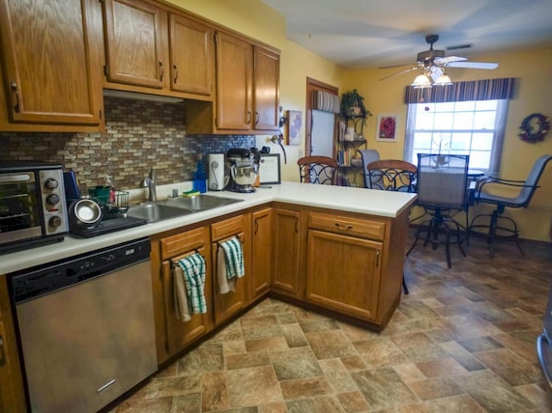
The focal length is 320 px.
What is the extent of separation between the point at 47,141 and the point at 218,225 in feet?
3.35

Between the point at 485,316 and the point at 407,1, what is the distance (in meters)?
2.55

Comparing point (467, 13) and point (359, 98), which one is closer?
point (467, 13)

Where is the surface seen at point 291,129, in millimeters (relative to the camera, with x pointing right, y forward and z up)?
(179, 3832, 906)

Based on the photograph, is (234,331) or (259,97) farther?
(259,97)

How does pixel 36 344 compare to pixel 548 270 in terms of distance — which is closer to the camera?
pixel 36 344

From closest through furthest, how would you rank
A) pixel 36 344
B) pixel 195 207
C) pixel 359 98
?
pixel 36 344 < pixel 195 207 < pixel 359 98

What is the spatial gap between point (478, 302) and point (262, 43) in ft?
9.05

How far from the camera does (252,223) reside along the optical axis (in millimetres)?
2304

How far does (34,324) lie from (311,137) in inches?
146

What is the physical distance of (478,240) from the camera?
438cm

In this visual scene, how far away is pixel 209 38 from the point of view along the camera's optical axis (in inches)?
85.4

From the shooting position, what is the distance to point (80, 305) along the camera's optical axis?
4.39 ft

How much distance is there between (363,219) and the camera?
2.12m

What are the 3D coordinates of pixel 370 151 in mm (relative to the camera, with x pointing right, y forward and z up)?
(1299, 4509, 751)

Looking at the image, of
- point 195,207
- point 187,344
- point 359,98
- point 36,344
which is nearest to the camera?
point 36,344

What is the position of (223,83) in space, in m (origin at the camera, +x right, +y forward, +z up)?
(-0.38, 2.32, 0.89)

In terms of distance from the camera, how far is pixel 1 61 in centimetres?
126

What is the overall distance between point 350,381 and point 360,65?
4378 millimetres

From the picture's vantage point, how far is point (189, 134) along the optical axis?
2493 millimetres

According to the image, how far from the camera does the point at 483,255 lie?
3847 mm

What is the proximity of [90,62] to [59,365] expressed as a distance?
4.51 ft

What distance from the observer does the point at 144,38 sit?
69.9 inches
